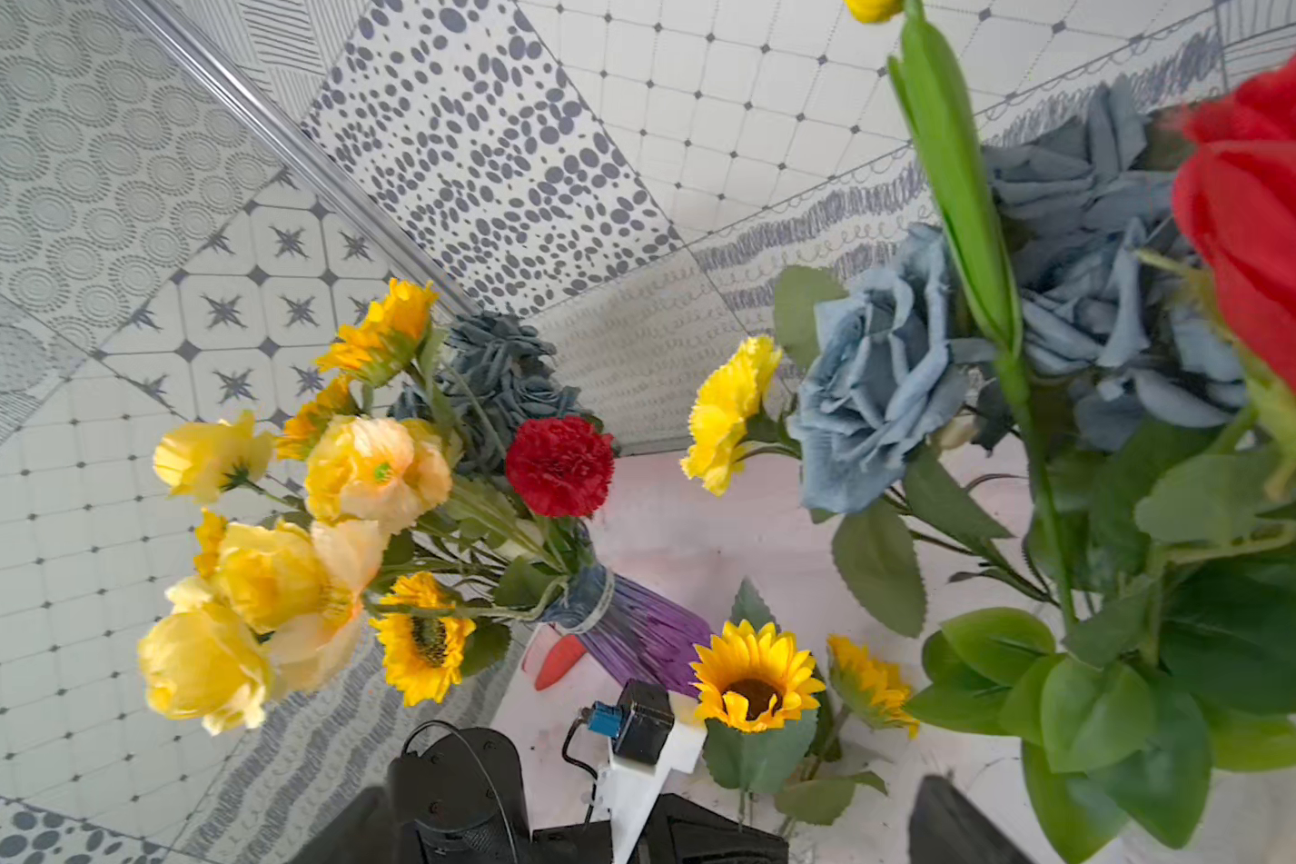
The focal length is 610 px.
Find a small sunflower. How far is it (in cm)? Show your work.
Location: (756, 682)
Edge pixels: (695, 679), (812, 673)
Span in pixels = √((812 − 695)² + (679 − 673)²) = 117 px
Real span ≈ 6.3 cm
Distance = focal length × real span ÷ span in pixels = 610 × 6.3 ÷ 117 = 32.8 cm
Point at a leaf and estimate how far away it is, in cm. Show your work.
Location: (872, 539)
Edge pixels: (850, 592), (915, 558)
Span in pixels = √((915 − 850)² + (592 − 558)²) = 73 px
Real span ≈ 2.7 cm
Distance = focal length × real span ÷ span in pixels = 610 × 2.7 ÷ 73 = 22.6 cm
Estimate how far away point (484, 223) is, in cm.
74.7
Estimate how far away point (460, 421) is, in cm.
47.4
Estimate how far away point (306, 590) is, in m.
0.284
